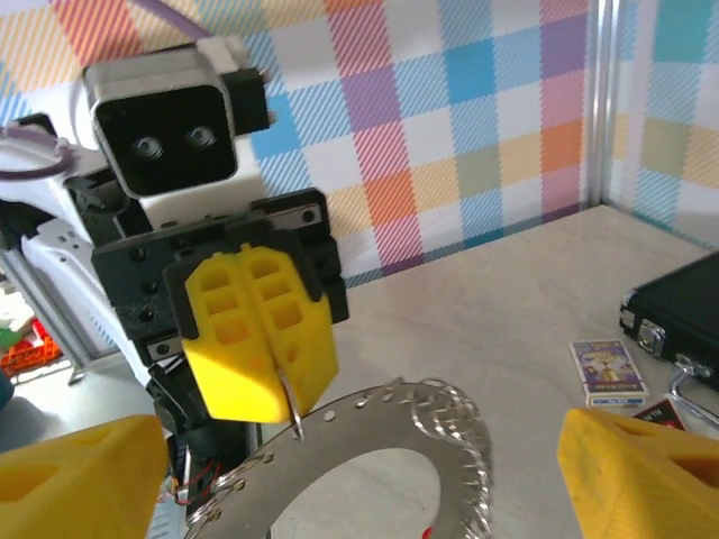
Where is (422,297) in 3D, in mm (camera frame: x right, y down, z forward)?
(113, 42, 725)

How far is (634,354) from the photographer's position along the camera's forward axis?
0.523m

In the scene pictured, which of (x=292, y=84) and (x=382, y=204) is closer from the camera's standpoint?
(x=292, y=84)

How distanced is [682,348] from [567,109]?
0.511 meters

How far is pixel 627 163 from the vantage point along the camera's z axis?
0.813m

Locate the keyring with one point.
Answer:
[449, 418]

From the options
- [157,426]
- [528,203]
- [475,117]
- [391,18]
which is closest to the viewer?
[157,426]

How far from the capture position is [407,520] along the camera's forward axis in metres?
0.420

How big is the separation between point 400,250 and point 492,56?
37.0cm

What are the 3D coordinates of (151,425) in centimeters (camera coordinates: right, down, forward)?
(-4.2, 3.2, 9.0)

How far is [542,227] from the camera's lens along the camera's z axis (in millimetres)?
831

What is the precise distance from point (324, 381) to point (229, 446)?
41.7cm

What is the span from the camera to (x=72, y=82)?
1.981 feet

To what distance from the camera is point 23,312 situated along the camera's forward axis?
90.5 centimetres

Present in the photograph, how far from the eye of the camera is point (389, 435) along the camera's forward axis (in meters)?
0.151

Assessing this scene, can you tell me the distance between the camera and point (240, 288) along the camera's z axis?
0.508ft

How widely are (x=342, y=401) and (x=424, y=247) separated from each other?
74.5 cm

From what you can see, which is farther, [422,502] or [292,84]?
[292,84]
